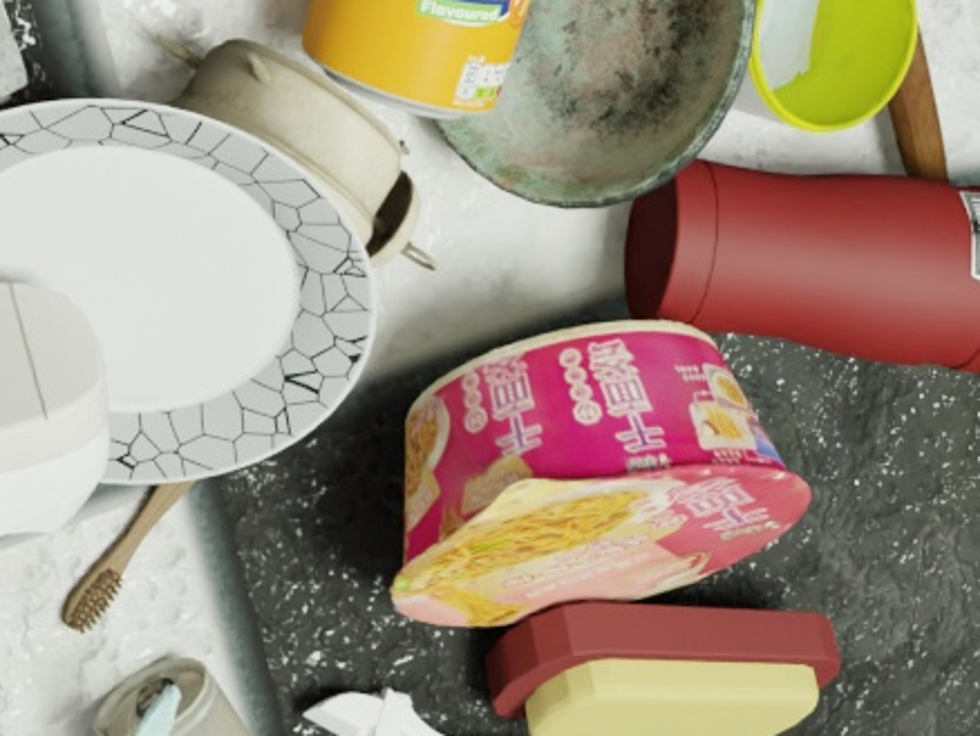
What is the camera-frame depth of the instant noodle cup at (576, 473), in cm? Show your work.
Opposite edges: (394, 578), (811, 496)
True size across the line of sight ≈ 17.8 cm
Apparent size = sqrt((811 - 394)^2 + (578 - 496)^2) = 425 px
Focal length ≈ 2050 px
Distance from the camera = focal length * true size / apparent size = 2050 * 17.8 / 425 = 85.9 cm
